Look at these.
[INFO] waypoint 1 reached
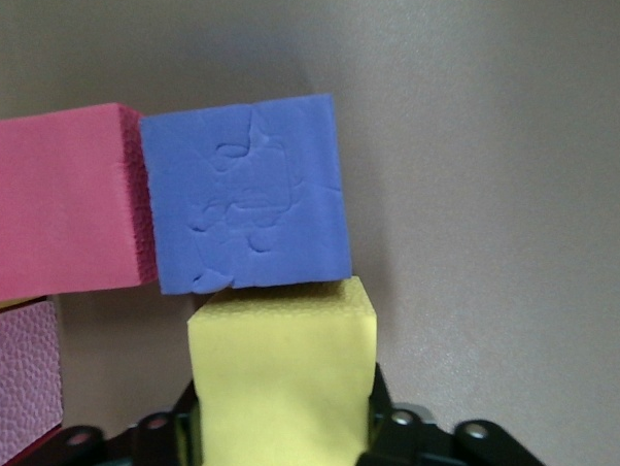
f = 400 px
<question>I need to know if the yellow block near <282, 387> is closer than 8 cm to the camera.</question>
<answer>No.</answer>
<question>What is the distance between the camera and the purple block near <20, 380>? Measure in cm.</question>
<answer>Approx. 17.3 cm.</answer>
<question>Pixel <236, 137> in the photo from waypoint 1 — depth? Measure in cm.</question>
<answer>Approx. 12.8 cm.</answer>
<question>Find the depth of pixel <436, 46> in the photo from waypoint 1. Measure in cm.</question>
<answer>Approx. 17.9 cm.</answer>
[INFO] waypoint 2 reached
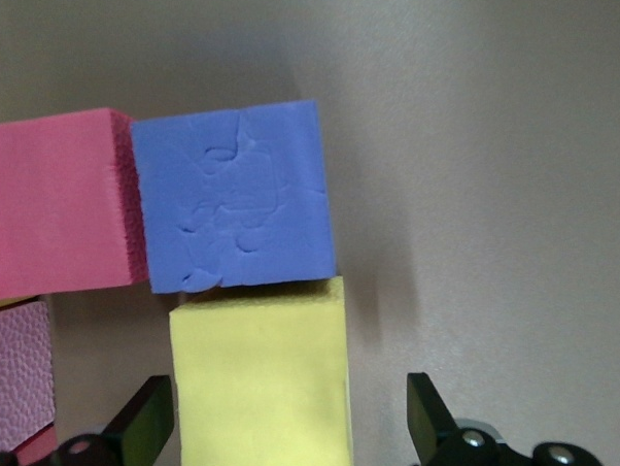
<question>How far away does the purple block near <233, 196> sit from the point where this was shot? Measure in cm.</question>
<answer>Approx. 13.3 cm.</answer>
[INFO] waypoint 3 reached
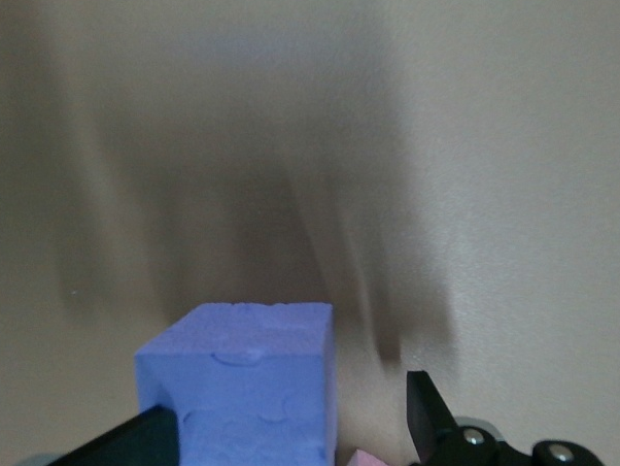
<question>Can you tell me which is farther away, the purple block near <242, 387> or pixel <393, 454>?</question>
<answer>Pixel <393, 454>.</answer>
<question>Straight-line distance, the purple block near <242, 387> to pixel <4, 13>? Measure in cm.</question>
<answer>Approx. 18.5 cm.</answer>
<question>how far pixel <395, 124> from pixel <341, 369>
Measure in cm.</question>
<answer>Approx. 10.5 cm.</answer>
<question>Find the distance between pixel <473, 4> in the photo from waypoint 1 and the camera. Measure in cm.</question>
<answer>Approx. 17.7 cm.</answer>
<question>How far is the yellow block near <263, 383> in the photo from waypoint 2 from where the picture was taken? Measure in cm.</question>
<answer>Approx. 13.5 cm.</answer>
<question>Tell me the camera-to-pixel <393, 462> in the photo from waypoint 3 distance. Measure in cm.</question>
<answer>Approx. 17.1 cm.</answer>
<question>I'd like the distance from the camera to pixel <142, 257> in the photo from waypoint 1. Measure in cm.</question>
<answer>Approx. 13.5 cm.</answer>
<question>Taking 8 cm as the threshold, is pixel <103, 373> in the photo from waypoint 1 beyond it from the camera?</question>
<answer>Yes.</answer>
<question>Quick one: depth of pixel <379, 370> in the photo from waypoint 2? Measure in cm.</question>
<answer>Approx. 19.0 cm.</answer>
